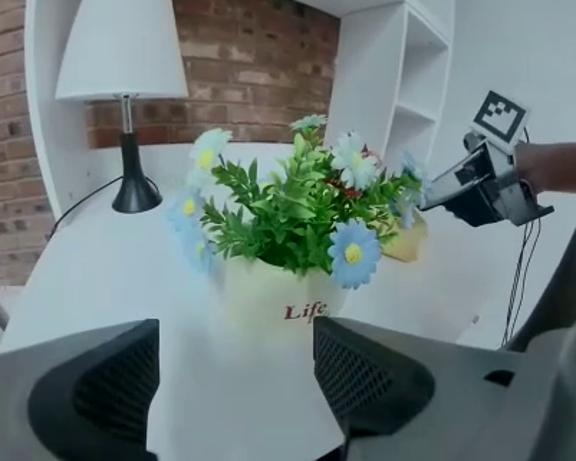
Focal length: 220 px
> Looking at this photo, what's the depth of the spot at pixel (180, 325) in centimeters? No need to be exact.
18cm
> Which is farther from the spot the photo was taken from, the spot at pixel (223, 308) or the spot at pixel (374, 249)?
the spot at pixel (223, 308)
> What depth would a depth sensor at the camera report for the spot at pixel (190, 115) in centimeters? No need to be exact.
52cm
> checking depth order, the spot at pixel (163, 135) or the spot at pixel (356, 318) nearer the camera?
the spot at pixel (356, 318)
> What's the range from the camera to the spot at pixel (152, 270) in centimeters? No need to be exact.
23cm
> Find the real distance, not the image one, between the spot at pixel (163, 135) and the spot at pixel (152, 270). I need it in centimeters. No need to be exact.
46cm
